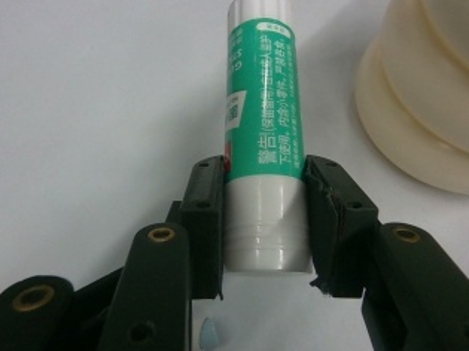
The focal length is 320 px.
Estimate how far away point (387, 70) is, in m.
0.134
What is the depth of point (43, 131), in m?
0.174
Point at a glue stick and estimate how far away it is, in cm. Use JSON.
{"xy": [265, 192], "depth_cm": 9.0}
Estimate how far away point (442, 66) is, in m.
0.108
